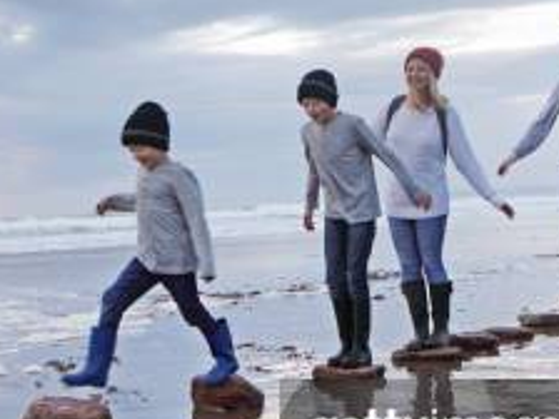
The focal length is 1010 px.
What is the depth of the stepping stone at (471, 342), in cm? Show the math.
Edge pixels: (449, 343), (499, 343)
Actual size ≈ 38.2 cm
Size in the image = 499 - 449 = 50 px
Distance = focal length × actual size / size in the image = 1010 × 38.2 / 50 = 771.6 cm
